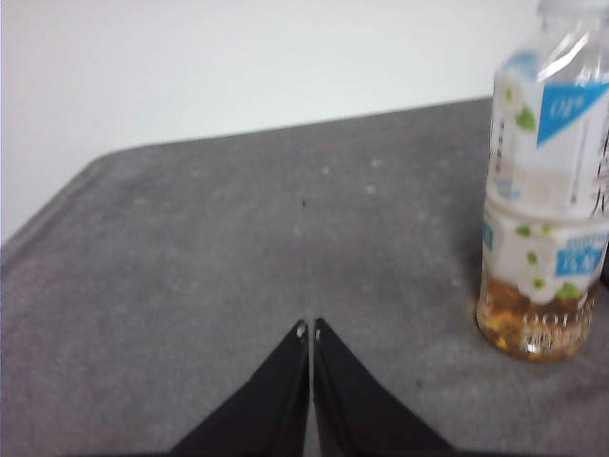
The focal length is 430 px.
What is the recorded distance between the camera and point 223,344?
310 mm

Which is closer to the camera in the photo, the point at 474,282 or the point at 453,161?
the point at 474,282

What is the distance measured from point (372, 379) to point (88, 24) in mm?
693

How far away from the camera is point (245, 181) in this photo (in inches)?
21.35

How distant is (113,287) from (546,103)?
358 mm

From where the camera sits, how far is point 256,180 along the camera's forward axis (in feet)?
1.774

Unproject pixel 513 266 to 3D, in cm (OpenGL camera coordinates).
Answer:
(10.9, -2.0, -23.6)

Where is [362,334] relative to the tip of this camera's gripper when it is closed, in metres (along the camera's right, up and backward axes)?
(0.034, -0.044, -0.176)

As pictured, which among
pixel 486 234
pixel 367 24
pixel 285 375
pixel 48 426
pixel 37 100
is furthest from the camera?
pixel 37 100

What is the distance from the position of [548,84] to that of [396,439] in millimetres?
174

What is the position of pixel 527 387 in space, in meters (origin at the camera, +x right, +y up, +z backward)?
(0.124, -0.091, -0.248)

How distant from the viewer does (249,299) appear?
347mm

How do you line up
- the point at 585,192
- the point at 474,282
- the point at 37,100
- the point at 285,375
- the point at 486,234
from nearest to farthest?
the point at 285,375 < the point at 585,192 < the point at 486,234 < the point at 474,282 < the point at 37,100

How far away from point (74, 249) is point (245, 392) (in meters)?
0.437

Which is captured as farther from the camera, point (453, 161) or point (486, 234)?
point (453, 161)

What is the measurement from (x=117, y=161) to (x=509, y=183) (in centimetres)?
61.0

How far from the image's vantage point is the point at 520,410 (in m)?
0.237

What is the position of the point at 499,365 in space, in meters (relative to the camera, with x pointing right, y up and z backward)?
(0.114, -0.083, -0.264)

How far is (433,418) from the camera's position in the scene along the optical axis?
0.787 ft

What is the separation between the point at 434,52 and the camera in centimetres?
63.5

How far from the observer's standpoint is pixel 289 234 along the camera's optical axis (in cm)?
42.0

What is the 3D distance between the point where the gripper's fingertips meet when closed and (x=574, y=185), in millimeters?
154

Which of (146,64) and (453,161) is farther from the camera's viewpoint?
(146,64)

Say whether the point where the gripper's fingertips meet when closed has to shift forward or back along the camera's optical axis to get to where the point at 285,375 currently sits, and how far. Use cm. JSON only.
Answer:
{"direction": "back", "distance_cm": 3.4}

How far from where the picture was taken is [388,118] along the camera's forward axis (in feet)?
2.187

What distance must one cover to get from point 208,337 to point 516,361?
0.207 metres

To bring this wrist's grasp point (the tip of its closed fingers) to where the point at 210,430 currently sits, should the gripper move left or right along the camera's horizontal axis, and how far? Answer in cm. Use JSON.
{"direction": "left", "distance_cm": 1.8}
